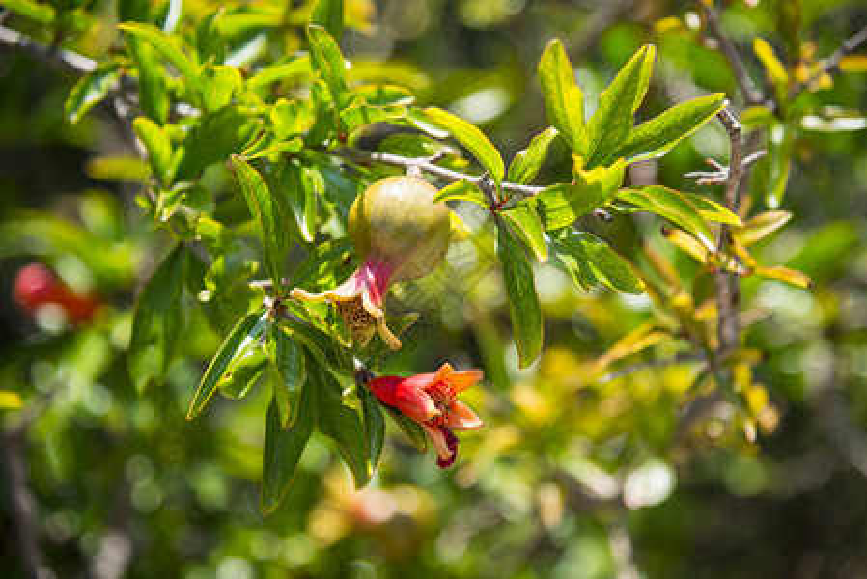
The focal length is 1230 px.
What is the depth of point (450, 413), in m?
0.425
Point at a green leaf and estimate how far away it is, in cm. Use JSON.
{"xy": [520, 296], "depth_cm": 43.3}
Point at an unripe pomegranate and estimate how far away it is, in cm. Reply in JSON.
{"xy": [389, 251], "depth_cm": 41.6}
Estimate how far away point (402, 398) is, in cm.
41.5
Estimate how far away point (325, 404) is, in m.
0.455
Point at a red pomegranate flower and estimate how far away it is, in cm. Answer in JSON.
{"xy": [433, 404], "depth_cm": 41.1}
